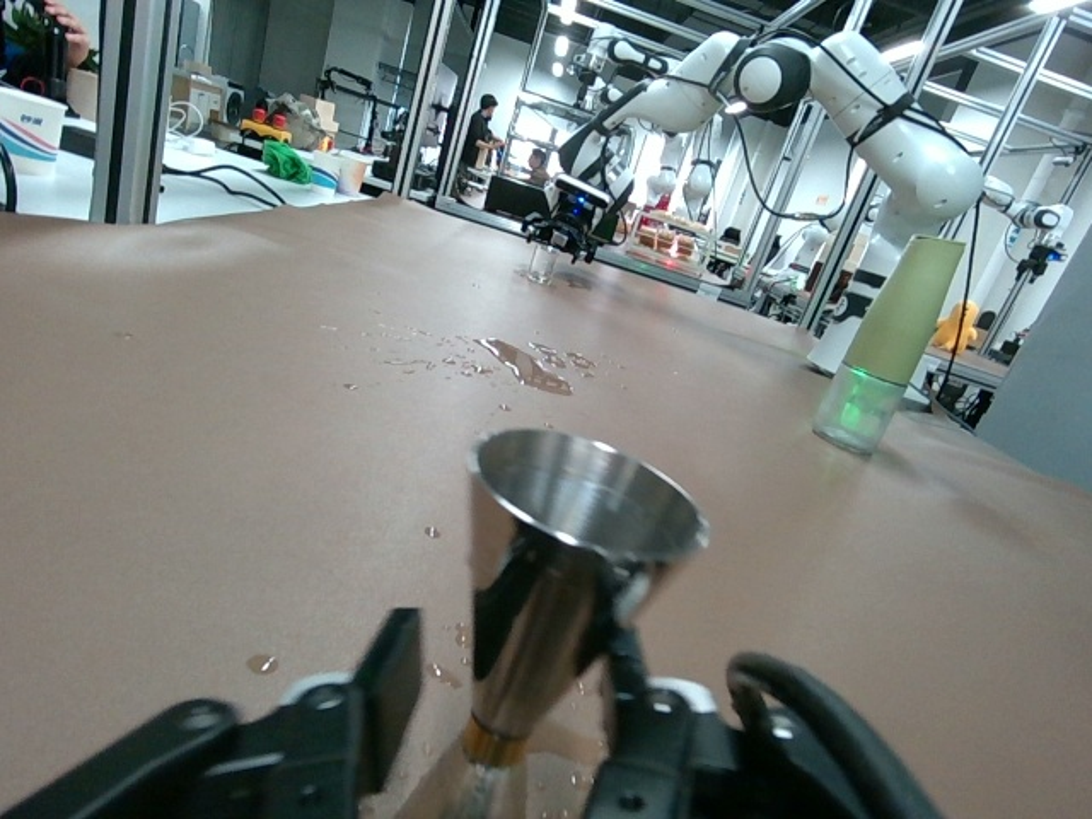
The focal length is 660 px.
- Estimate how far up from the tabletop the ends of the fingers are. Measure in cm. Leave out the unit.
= 5.7
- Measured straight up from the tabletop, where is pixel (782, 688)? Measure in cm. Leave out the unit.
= 10.2
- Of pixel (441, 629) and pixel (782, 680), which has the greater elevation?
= pixel (782, 680)
